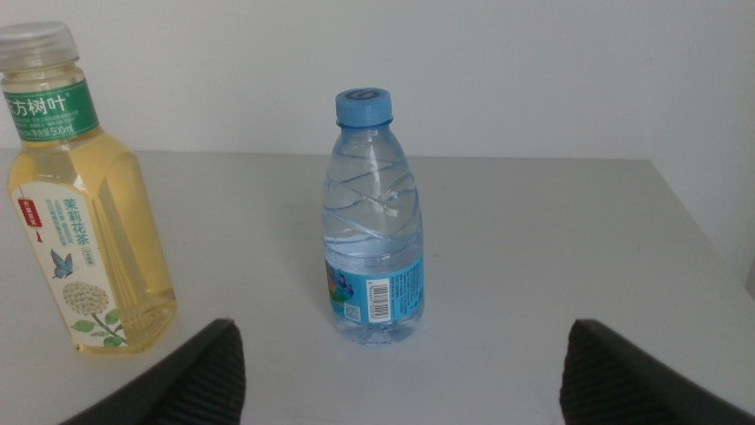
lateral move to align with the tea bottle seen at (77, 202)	17 cm left.
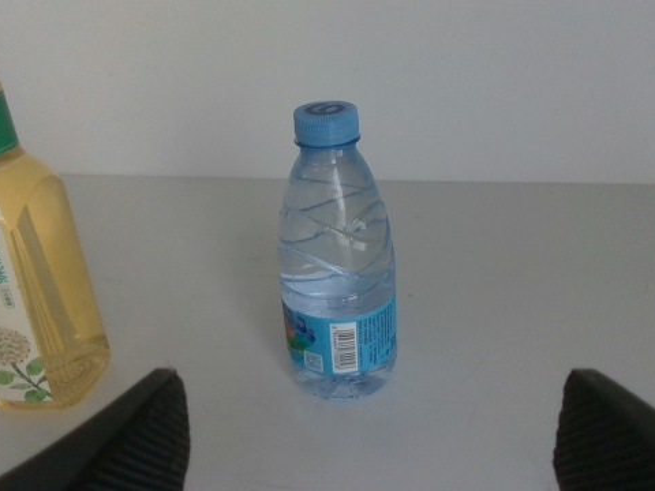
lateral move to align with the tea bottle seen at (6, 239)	17 cm left.
